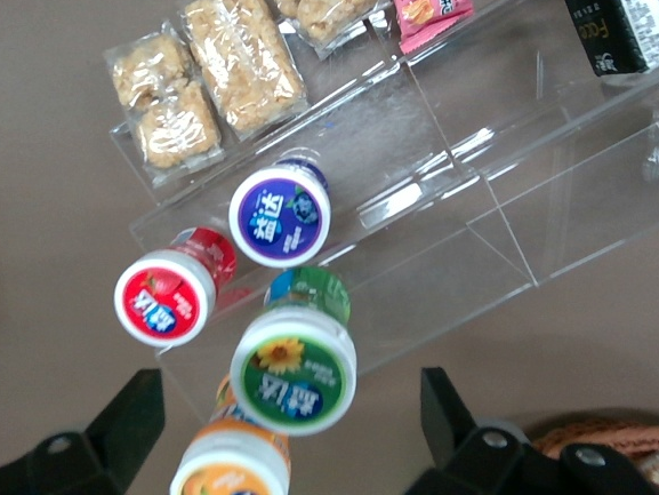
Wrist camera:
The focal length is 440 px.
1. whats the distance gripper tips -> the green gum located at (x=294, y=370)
The green gum located at (x=294, y=370) sits 0.034 meters from the gripper's fingertips.
